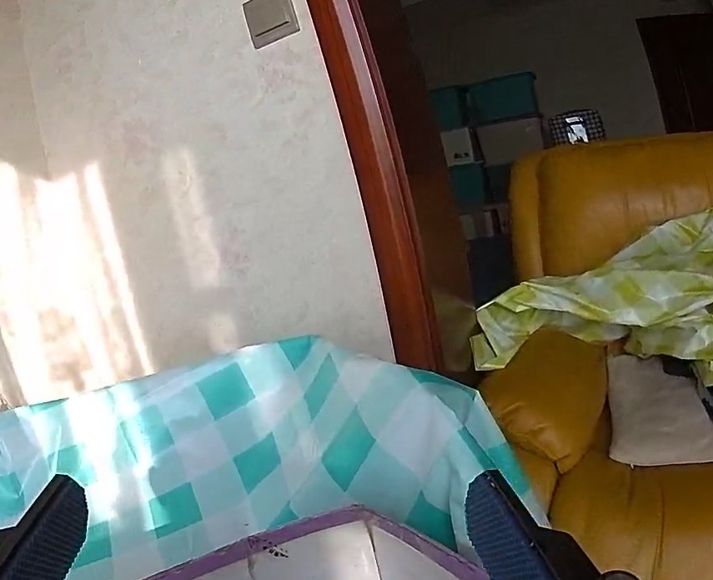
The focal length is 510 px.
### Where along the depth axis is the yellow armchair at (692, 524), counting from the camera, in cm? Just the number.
60.7

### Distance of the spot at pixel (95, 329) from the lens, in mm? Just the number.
1116

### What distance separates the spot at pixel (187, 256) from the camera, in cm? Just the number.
94.0

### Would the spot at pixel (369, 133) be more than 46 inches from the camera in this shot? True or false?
False

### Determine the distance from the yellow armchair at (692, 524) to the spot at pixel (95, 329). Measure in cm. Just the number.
128.6

